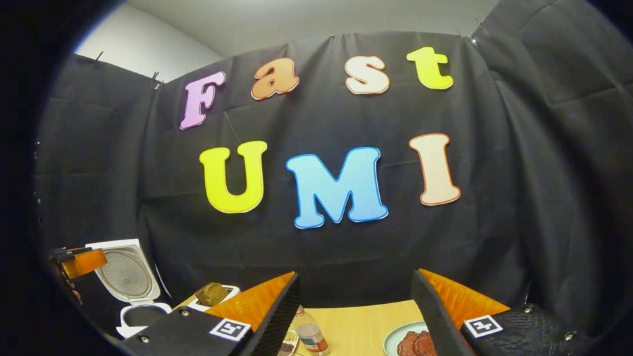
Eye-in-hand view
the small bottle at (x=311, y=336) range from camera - 39 cm
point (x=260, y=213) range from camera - 81 cm
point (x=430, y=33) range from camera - 81 cm
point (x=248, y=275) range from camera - 79 cm
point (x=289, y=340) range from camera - 47 cm
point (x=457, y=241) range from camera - 66 cm
